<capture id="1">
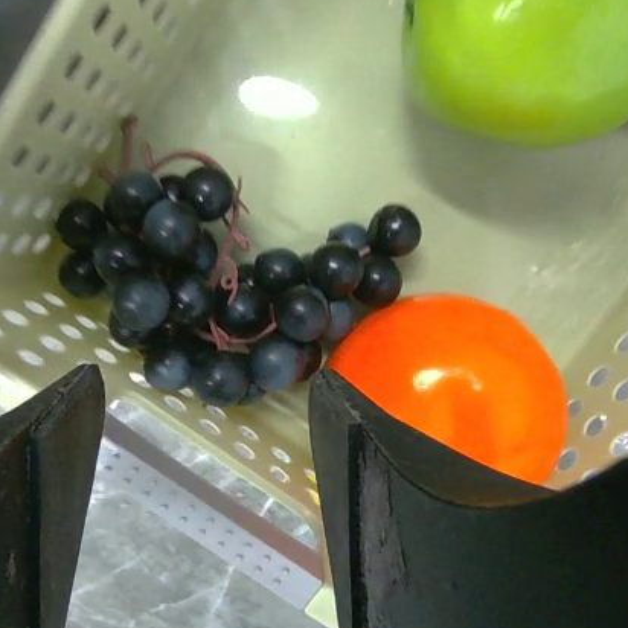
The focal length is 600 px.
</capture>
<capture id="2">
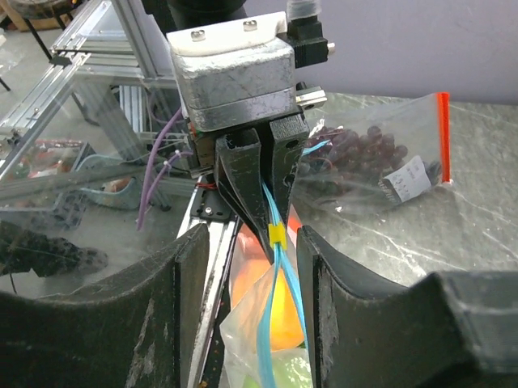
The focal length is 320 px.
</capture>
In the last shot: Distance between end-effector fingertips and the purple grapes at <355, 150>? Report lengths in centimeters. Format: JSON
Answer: {"value_cm": 32.8}
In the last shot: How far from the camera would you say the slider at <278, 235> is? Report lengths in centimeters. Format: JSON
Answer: {"value_cm": 17.7}
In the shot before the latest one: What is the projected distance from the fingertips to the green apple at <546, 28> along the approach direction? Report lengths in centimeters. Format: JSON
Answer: {"value_cm": 7.0}
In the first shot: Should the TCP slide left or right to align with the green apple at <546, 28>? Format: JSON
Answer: {"value": "right"}
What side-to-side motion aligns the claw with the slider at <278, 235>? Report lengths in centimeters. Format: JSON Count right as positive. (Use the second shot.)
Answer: {"right_cm": 1.0}
